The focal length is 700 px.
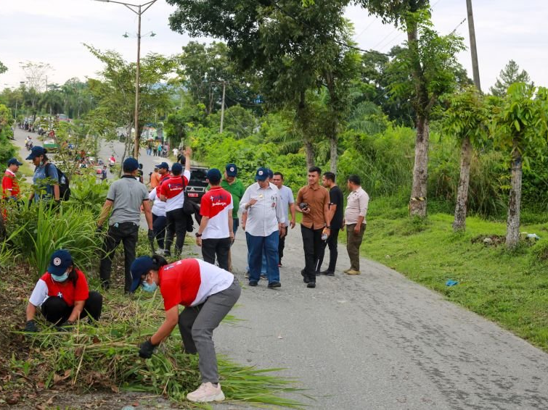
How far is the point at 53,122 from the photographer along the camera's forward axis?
49.6 ft

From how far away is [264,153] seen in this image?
34.8 meters

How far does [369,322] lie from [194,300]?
3730 millimetres

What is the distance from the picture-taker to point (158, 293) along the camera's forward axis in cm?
909

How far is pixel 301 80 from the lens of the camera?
22531 mm

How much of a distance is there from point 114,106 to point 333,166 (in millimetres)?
21151

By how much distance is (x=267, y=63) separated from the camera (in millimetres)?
23890

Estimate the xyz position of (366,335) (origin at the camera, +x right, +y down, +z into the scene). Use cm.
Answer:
(112, 159, 857)

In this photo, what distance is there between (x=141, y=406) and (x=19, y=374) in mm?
1175

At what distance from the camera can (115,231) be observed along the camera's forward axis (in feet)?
32.1

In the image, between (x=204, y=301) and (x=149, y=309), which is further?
(x=149, y=309)

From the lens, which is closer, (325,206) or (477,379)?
(477,379)

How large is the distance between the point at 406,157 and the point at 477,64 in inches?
315

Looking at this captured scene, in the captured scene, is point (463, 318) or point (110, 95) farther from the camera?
point (110, 95)

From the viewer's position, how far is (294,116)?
2534 cm

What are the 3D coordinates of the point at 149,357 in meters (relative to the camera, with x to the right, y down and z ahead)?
(-1.08, 1.33, 6.09)

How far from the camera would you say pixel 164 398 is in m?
5.99

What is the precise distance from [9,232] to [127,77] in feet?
103

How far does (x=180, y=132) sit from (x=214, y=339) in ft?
184

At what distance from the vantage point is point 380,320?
9.48m

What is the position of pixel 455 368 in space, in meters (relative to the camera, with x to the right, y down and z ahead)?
(1.89, 1.71, 7.37)

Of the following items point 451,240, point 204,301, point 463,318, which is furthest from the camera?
point 451,240

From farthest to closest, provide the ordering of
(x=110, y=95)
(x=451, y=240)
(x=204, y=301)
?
(x=110, y=95), (x=451, y=240), (x=204, y=301)
